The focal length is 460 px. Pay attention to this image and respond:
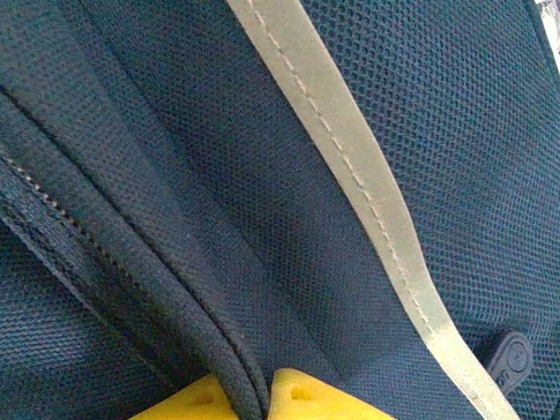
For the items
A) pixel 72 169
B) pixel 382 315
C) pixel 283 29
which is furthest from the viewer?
pixel 382 315

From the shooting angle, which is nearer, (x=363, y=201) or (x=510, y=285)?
(x=363, y=201)

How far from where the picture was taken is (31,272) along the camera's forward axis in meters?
0.073

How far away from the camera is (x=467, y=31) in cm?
11.1

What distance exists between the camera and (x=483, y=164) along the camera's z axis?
0.387ft

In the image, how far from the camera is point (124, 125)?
75mm

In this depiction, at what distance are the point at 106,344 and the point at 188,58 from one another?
0.055 metres

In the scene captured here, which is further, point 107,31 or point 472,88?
point 472,88

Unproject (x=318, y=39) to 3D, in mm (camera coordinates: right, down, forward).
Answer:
(7, -33, 91)

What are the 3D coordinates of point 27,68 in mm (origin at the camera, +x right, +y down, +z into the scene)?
(-36, -20, 64)

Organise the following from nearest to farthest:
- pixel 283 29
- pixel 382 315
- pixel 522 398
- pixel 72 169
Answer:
pixel 72 169 < pixel 283 29 < pixel 382 315 < pixel 522 398

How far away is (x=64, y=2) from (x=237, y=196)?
0.150 ft

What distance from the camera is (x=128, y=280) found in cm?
7.3

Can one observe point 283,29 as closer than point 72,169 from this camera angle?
No

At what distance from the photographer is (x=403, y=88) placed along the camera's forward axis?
10.1 cm

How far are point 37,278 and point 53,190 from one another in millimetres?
17

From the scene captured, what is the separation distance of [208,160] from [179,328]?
0.110 feet

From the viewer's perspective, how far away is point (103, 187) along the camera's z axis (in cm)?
6.9

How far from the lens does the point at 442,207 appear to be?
0.369 feet

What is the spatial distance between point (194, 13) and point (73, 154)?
0.036 meters

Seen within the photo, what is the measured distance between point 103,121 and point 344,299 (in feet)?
0.208

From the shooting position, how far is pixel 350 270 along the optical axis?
103mm

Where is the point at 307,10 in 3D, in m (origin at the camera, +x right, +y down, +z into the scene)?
(0.005, -0.038, 0.089)
